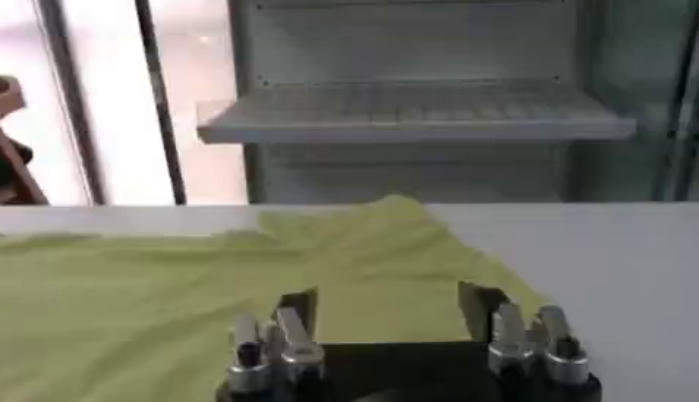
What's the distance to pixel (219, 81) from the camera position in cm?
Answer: The depth of pixel (219, 81) is 162 centimetres.
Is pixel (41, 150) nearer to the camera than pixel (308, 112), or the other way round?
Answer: From the camera's viewpoint, the closer of pixel (308, 112) and pixel (41, 150) is pixel (308, 112).
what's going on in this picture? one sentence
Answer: a gripper is held over a yellow-green cloth spread on a pale table, with an empty grey shelf unit behind it and bright glass on the left.
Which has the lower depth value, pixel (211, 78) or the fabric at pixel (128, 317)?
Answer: Comparing pixel (211, 78) and the fabric at pixel (128, 317), the smaller distance from the camera belongs to the fabric at pixel (128, 317).
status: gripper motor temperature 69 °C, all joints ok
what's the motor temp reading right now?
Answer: 69 °C
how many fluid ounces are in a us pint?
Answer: 16 fluid ounces
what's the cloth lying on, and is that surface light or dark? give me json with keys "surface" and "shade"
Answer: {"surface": "table", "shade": "light"}
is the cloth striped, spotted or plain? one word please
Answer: plain
